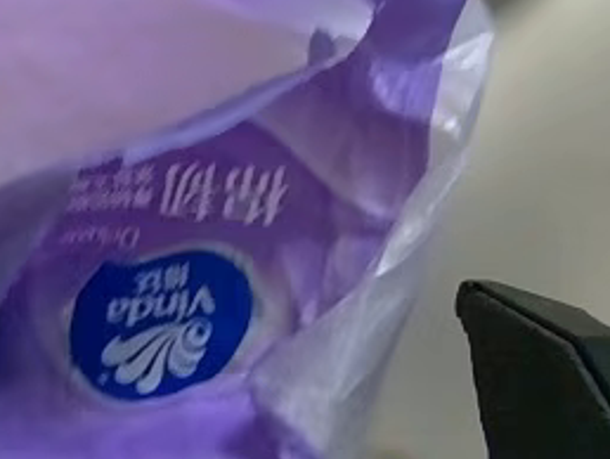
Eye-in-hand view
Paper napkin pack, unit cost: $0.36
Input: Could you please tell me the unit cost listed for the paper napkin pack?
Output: It is $0.36.
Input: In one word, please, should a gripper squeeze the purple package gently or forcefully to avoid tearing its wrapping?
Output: Gently
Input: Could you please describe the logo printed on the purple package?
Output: It is a dark blue oval with a white, swirling fan-like design and white lettering.
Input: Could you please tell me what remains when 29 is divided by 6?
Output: The remainder is 5, since 6 times 4 is 24.
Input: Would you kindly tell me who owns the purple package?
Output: I can't tell from the photo.
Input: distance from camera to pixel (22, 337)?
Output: approx. 109 millimeters
